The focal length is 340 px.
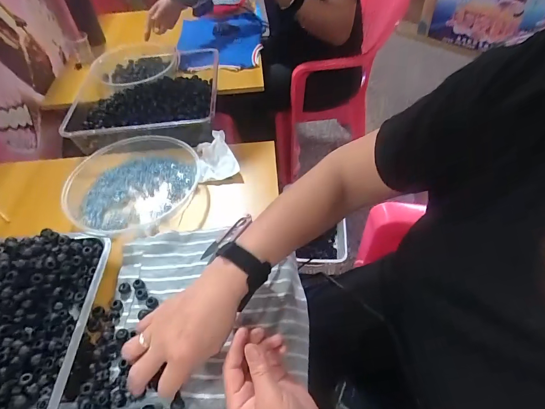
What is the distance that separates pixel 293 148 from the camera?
4.264 ft

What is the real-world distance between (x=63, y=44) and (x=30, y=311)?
0.883 meters

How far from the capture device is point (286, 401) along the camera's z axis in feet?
1.100

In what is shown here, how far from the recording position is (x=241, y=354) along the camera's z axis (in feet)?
1.201

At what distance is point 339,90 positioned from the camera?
1.077 meters

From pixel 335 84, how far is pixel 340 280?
709mm

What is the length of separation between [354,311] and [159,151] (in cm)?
46.6

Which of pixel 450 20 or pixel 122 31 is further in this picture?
pixel 450 20

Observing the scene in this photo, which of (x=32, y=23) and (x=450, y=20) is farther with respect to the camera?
(x=450, y=20)

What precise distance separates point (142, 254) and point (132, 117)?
33.9 centimetres

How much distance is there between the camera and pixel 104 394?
0.380m

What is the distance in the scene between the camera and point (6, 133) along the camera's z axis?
77.2 cm

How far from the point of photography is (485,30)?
177.8 centimetres

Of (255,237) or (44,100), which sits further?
(44,100)

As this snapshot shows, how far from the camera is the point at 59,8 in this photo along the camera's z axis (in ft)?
3.328

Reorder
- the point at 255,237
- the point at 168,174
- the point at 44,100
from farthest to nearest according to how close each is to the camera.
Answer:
1. the point at 44,100
2. the point at 168,174
3. the point at 255,237

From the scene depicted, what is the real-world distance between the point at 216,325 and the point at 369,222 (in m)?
0.350

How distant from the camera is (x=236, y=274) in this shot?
0.378 m

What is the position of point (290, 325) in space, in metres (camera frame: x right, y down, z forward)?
(0.023, 0.155, 0.438)

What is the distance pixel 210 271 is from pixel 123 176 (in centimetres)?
33.7

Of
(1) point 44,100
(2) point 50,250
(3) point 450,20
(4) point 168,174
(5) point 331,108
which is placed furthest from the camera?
(3) point 450,20

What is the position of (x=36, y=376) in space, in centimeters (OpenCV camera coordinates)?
(-27.7, 20.2, 40.2)

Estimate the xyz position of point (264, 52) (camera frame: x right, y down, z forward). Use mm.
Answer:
(-24, -465, 1046)
